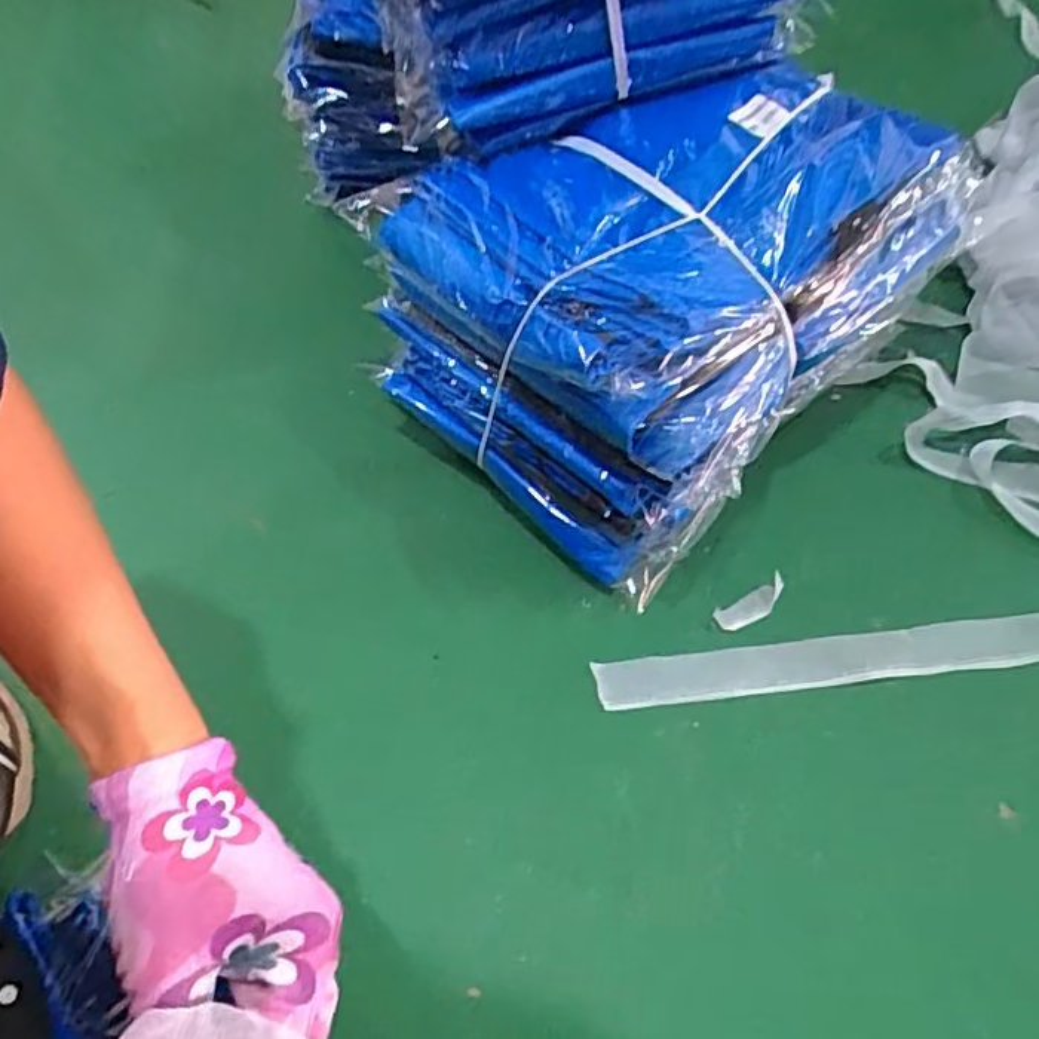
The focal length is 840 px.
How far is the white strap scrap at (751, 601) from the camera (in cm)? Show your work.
Opposite edges: (716, 625), (784, 581)
True span ≈ 5.7 cm
Apparent span = √((784 − 716)² + (625 − 581)²) = 81 px
Distance from the camera = focal length × true span ÷ apparent span = 840 × 5.7 ÷ 81 = 59.1 cm
